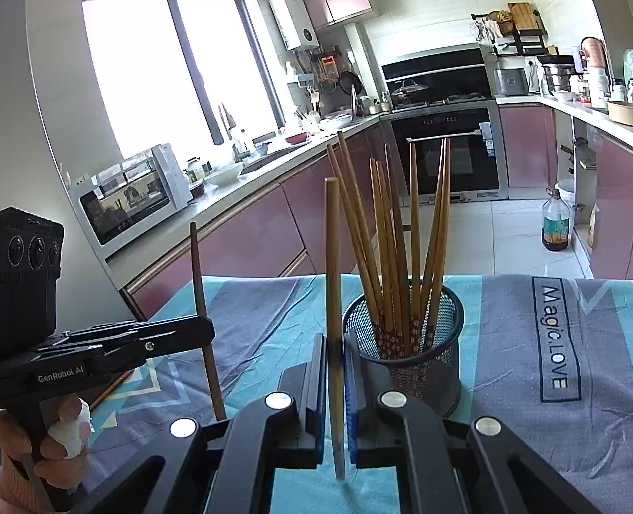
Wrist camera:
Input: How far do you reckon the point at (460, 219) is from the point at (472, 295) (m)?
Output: approximately 1.885 m
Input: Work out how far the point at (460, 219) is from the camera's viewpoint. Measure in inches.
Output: approximately 77.8 in
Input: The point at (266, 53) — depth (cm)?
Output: approximately 200.3 cm
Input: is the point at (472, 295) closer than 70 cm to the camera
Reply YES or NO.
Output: YES
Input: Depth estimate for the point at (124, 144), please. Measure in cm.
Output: approximately 120.2 cm
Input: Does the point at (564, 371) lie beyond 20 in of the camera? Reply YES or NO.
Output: NO
